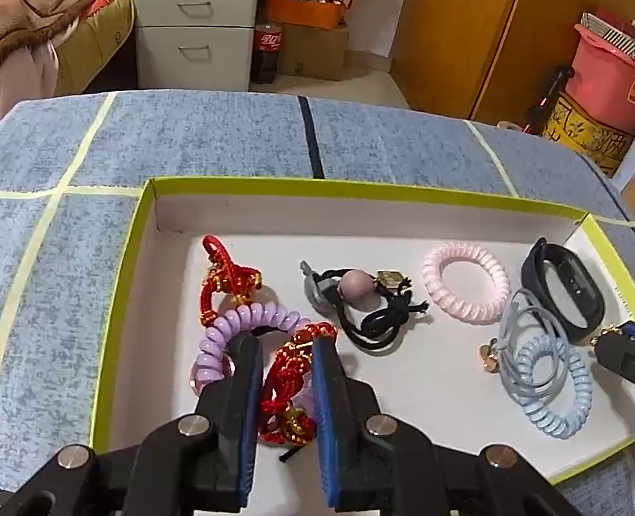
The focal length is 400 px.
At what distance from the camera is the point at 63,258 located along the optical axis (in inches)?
6.47

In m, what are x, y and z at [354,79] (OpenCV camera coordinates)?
(0.165, -0.741, 1.525)

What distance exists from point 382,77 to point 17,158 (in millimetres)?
1650

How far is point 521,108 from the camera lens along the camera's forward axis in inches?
37.65

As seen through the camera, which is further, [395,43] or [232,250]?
[395,43]

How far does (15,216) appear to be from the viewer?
0.173 meters

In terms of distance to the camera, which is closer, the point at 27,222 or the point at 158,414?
the point at 158,414

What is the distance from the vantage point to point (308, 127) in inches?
10.68

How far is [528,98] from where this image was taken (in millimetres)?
926

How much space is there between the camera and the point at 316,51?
1367 millimetres

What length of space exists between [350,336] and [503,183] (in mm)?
196

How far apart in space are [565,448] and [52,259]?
266mm

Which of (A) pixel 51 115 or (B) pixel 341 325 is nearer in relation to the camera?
(B) pixel 341 325

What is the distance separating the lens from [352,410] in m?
0.086

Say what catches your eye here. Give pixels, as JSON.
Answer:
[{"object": "red knotted cord", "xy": [288, 384]}]

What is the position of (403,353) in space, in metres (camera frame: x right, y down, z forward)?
(0.038, 0.042, 0.168)

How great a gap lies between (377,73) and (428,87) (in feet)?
1.537

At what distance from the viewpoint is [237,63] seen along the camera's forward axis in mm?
1149
